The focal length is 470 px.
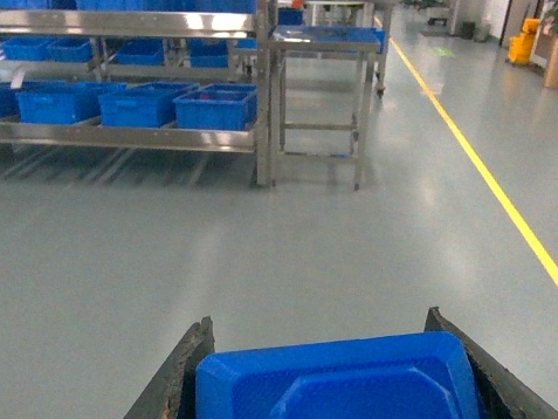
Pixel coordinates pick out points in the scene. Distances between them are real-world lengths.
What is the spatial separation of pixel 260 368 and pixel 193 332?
0.081ft

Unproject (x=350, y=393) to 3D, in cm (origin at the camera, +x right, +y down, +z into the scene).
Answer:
(1.0, 2.7, 6.7)

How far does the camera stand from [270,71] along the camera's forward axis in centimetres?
238.4

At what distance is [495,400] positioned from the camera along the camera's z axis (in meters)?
0.07

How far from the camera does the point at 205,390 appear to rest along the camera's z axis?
0.230 feet

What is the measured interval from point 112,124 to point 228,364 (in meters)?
2.59

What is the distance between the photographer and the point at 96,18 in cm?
215.9

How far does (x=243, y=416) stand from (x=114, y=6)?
2458 mm

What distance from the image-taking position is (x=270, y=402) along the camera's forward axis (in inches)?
2.65

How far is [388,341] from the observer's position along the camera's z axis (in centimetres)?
7.5

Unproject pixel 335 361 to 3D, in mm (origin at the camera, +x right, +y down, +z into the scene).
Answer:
(8, 23, 70)

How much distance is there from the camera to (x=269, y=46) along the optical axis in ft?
7.57

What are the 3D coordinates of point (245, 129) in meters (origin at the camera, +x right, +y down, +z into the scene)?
(-0.173, -0.407, 2.447)

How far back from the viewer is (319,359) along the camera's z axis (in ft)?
0.23

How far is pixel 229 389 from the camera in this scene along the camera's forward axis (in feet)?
0.22

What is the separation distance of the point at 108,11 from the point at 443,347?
2.40 meters
